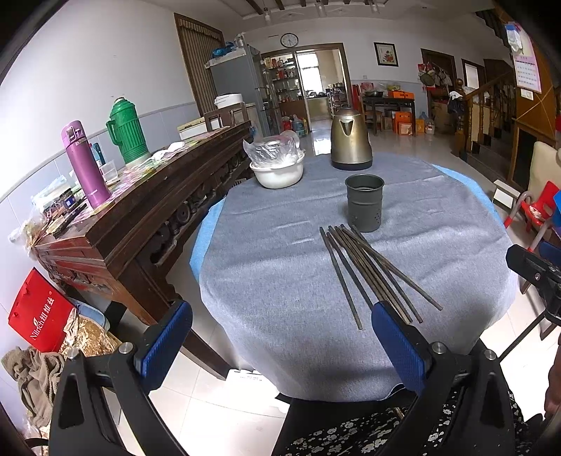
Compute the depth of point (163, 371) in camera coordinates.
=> 7.0 cm
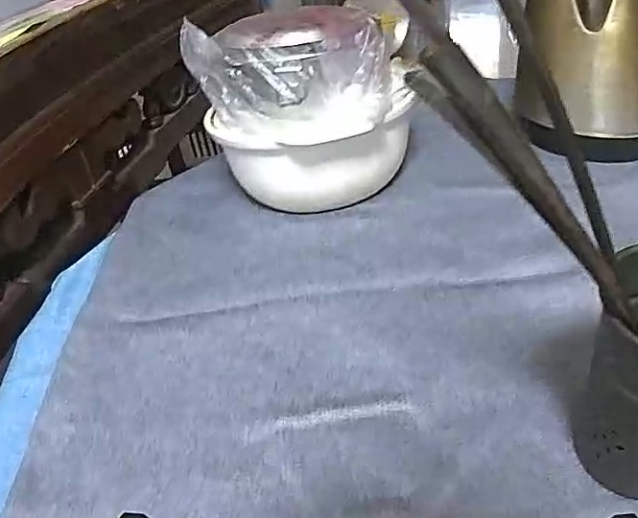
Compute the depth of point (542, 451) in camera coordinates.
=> 27.7 cm
